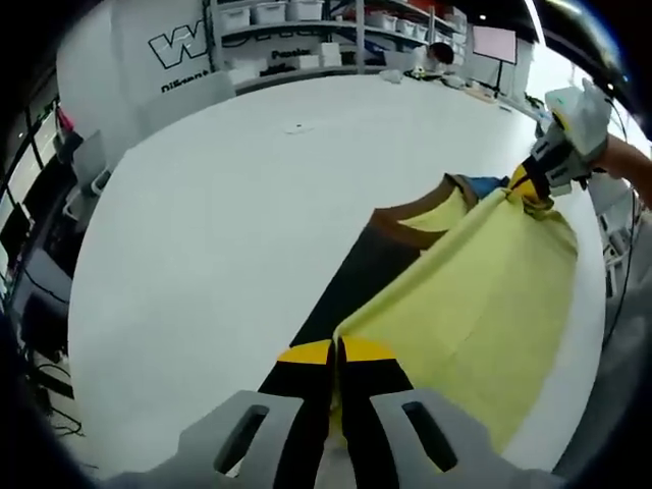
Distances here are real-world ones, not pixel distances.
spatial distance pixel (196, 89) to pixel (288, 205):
92 centimeters
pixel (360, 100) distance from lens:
47 centimeters
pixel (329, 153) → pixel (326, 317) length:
22 centimeters
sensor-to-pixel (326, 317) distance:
13 centimeters
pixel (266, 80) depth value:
146 centimeters
